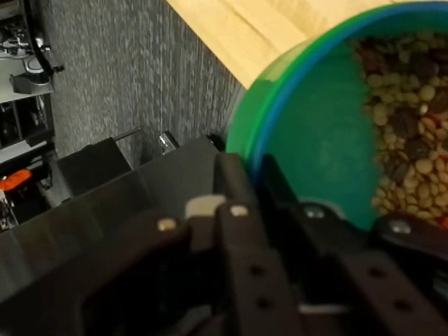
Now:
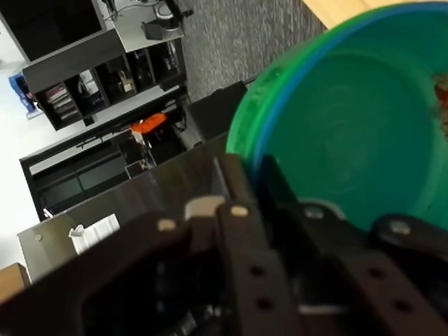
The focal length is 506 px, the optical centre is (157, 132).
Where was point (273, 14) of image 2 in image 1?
[144, 73]
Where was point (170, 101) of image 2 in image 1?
[36, 158]
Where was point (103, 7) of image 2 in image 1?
out of view
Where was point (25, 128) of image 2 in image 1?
out of view
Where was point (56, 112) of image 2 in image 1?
out of view
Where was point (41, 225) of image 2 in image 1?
out of view
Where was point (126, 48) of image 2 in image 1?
out of view
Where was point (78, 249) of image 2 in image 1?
out of view
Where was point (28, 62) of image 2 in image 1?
out of view
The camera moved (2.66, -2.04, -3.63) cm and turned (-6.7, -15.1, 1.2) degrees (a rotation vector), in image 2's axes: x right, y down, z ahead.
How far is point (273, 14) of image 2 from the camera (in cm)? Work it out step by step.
In image 1: (144, 73)
Lens distortion: small
With the camera's turn undone = (144, 73) rotated by (6.7, 15.1, -1.2) degrees = (279, 8)
Parallax in x = 279 - 273 = 6 px, too small to triangulate
Depth ≈ 267.8 cm
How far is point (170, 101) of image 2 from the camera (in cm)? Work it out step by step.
In image 1: (36, 158)
Lens distortion: small
With the camera's turn undone = (36, 158) rotated by (6.7, 15.1, -1.2) degrees = (172, 100)
Parallax in x = 172 - 170 = 2 px, too small to triangulate
Depth ≈ 516.1 cm
